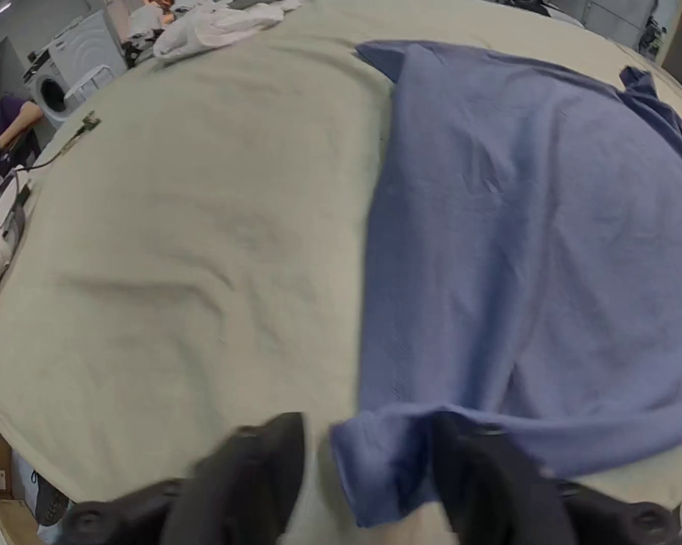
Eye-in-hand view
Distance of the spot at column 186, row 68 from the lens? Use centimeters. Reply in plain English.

Along the camera's viewing axis, the spot at column 186, row 68 is 38.5 cm out.

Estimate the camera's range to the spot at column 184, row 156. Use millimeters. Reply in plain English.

In this image, the depth of the spot at column 184, row 156 is roughly 235 mm.

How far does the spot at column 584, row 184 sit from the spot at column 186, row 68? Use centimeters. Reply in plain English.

Straight-line distance, the spot at column 186, row 68 to the spot at column 584, row 184: 59.0 cm.

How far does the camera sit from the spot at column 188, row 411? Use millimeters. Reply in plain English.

From the viewpoint of this photo, the spot at column 188, row 411 is 133 mm away.

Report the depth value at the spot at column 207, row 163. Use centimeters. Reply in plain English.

The z-distance from the camera to the spot at column 207, row 163 is 22.3 cm.

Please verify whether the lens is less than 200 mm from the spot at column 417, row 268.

yes

